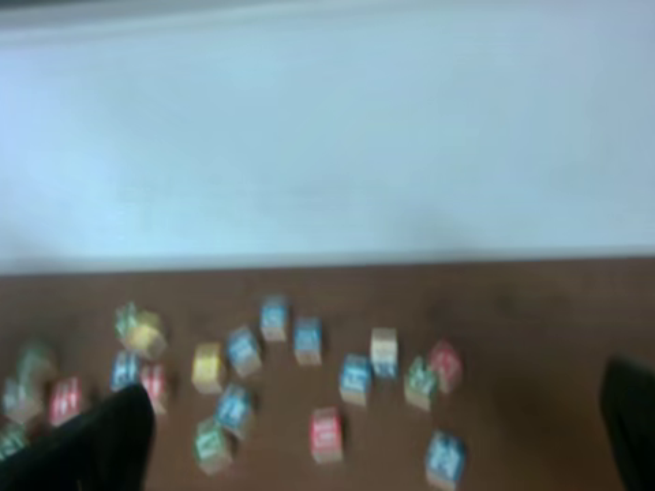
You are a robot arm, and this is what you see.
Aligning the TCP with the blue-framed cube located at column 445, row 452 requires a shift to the right.
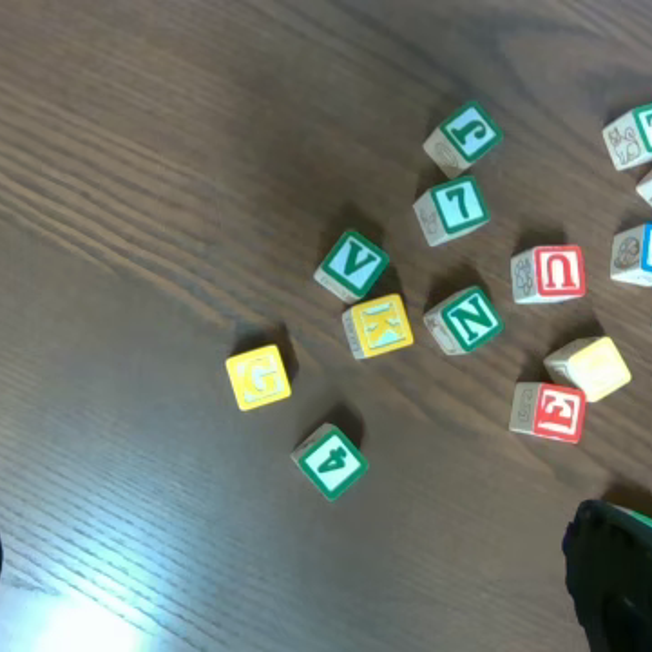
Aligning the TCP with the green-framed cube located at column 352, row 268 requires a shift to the right.
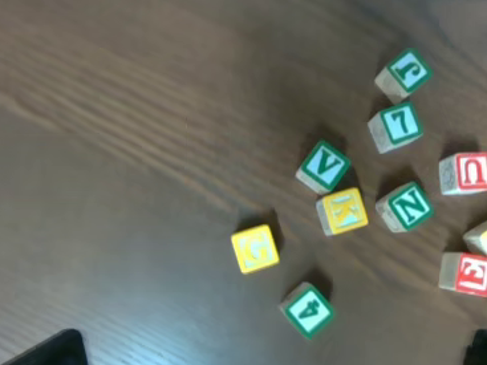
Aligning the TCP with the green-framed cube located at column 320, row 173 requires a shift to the right.
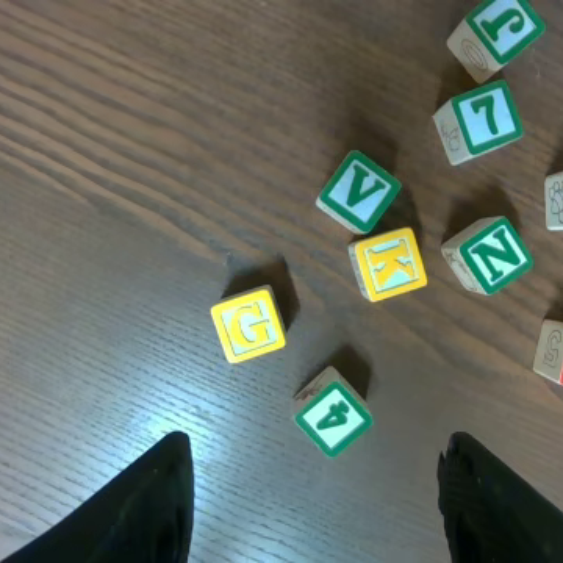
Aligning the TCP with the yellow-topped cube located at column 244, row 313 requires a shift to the left.
